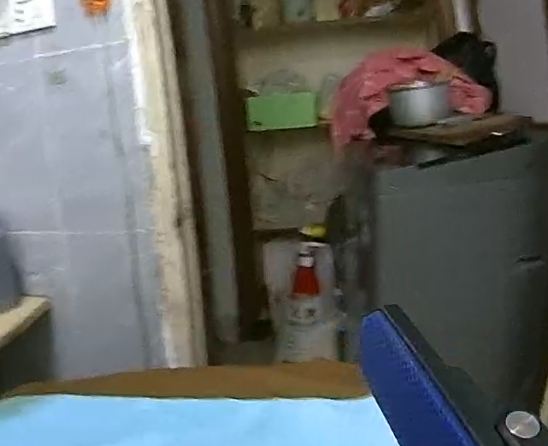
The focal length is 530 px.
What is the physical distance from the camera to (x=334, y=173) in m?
2.044

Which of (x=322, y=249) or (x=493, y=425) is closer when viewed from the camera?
(x=493, y=425)

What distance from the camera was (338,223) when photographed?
176.8cm

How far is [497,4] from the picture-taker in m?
1.469

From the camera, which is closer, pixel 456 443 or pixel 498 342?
pixel 456 443

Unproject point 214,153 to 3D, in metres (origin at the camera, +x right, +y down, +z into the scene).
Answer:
(-0.231, -0.268, 2.025)

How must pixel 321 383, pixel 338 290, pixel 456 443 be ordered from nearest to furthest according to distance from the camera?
pixel 456 443 < pixel 321 383 < pixel 338 290

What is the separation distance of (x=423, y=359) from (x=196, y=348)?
0.849 metres

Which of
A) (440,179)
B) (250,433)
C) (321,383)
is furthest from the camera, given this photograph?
(440,179)

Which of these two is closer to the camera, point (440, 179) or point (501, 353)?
point (440, 179)

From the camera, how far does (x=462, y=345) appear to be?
1.240 meters

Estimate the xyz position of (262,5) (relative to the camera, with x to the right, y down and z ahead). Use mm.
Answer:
(-20, -838, 1936)

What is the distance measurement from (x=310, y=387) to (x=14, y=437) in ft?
1.022

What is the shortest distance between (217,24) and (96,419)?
169.5 cm

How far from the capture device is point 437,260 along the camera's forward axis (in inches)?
46.42

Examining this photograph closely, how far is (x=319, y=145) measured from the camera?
6.766 feet

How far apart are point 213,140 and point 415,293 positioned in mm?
1101

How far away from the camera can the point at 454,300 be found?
1.207 metres

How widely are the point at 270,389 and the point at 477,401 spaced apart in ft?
1.574

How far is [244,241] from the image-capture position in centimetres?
212.7

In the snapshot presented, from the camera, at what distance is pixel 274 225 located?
6.928 ft

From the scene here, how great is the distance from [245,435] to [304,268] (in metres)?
1.320

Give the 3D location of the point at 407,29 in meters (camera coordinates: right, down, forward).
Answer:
(0.567, -0.740, 1.969)
